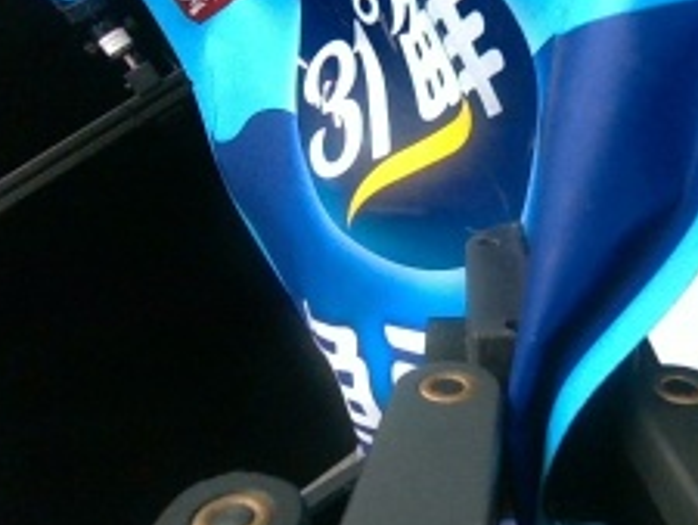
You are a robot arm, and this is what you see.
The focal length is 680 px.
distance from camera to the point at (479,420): 0.07 m
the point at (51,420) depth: 1.22 m
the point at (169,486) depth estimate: 1.30 m
